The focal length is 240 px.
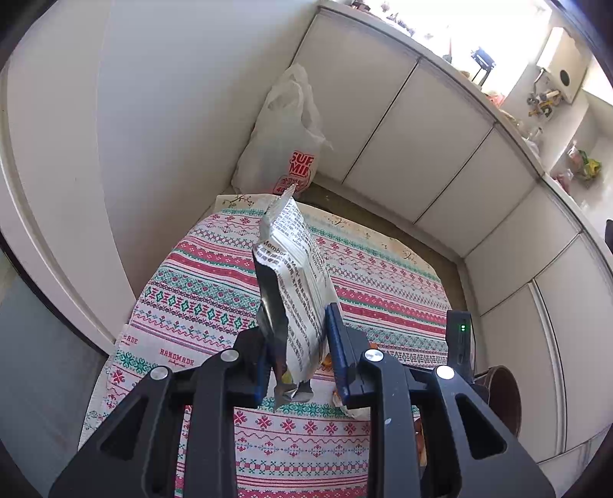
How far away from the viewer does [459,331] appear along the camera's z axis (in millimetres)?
192

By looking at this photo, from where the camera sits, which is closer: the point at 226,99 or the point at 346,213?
the point at 226,99

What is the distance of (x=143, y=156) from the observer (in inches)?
10.98

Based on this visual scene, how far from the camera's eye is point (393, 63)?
1.922 feet

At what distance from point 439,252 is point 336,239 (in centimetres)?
95.9

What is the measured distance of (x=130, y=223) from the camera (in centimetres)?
32.2

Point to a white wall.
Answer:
(153, 114)

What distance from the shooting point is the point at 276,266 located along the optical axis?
3.31 inches

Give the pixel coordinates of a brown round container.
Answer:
(502, 398)

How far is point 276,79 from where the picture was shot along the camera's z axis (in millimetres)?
630

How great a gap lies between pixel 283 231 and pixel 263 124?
28.25 inches

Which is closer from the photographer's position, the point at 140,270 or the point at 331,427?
the point at 331,427

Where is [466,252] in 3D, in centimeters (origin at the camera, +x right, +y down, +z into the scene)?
(90.7, -0.7, 107.7)

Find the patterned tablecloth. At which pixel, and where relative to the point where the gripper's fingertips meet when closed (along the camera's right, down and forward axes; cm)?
[207, 290], offset (-12.4, 1.4, 15.8)

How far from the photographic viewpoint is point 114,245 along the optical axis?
0.162 metres

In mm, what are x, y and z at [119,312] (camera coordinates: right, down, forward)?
(-200, 65, 196)

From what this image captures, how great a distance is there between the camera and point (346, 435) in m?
0.233

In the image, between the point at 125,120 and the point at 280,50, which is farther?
the point at 280,50

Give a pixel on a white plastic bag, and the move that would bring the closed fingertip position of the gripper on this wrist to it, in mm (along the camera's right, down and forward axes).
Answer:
(283, 138), offset (-58, -398, 554)

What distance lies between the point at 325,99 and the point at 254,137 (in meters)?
0.310

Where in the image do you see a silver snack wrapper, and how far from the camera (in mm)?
(295, 276), 91 mm

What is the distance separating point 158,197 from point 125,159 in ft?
0.487
